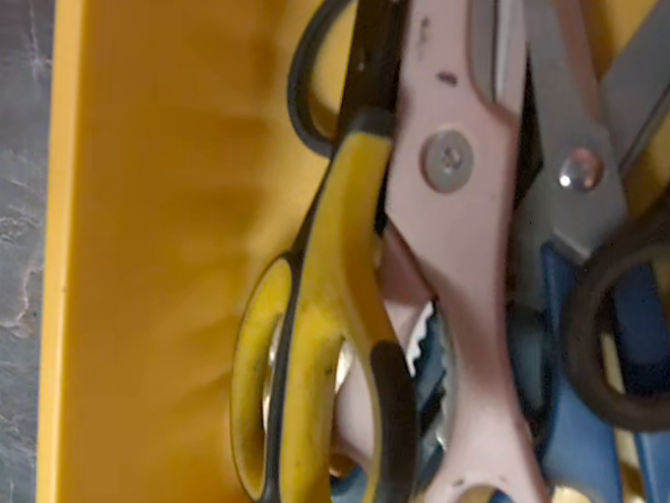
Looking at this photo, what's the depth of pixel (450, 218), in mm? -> 137
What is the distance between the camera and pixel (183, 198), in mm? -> 148
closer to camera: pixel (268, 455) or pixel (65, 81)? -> pixel (65, 81)
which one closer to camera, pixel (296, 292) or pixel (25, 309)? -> pixel (296, 292)
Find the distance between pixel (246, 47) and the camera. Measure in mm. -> 153
